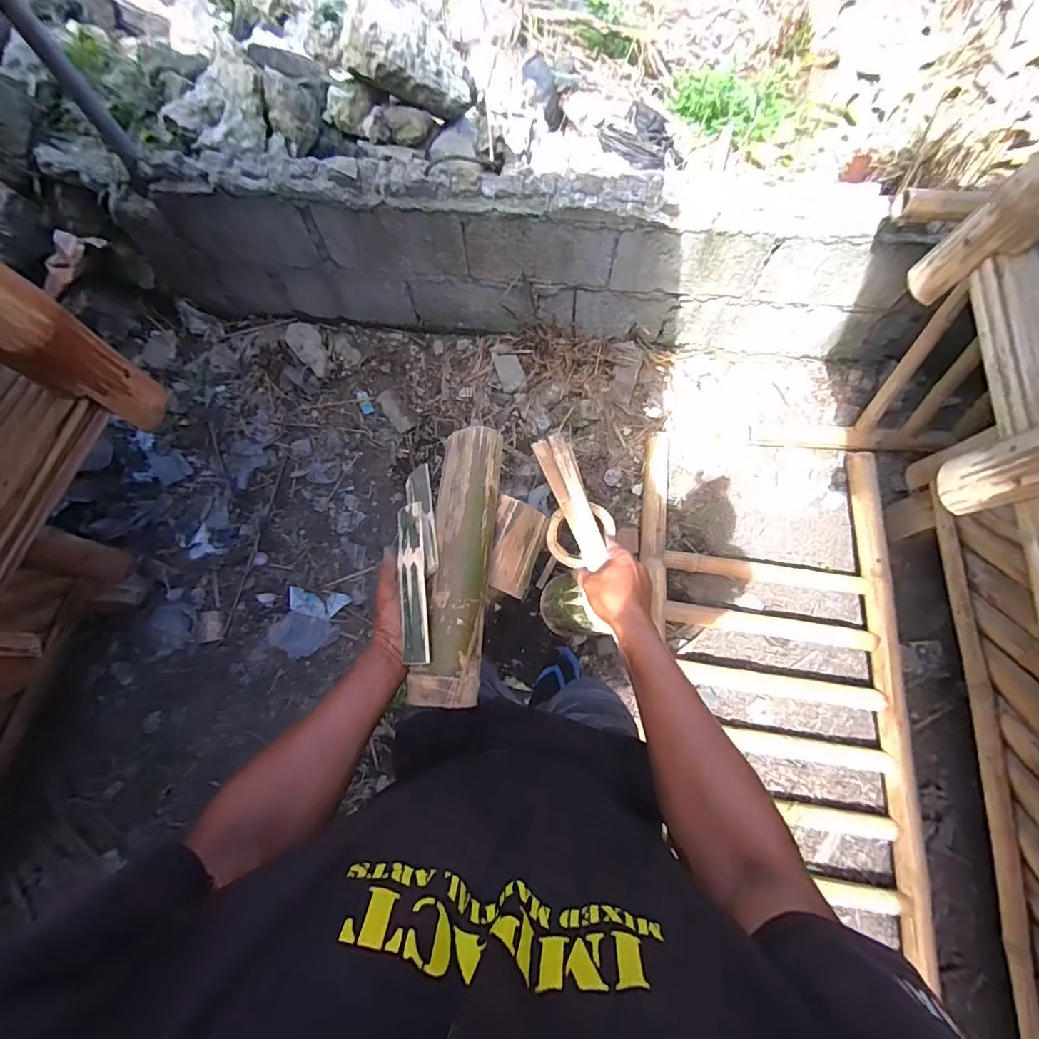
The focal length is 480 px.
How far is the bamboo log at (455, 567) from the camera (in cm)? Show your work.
Opposite edges: (470, 427), (440, 708)
True size ≈ 31.8 cm
Size in pixels = sqrt((470 - 440)^2 + (708 - 427)^2) = 283 px
Distance = focal length * true size / size in pixels = 480 * 31.8 / 283 = 53.9 cm
